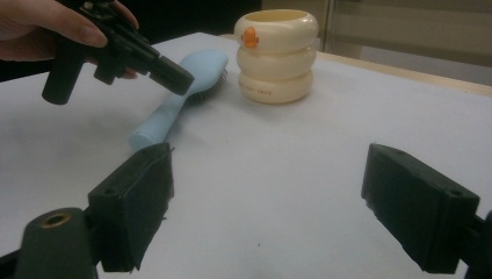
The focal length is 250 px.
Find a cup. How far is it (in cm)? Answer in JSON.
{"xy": [275, 33], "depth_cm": 28.1}
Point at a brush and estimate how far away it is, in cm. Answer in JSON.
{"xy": [205, 62], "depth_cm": 36.1}
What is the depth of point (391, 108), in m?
0.313
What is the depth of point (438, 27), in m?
1.283
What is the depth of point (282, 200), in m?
0.203
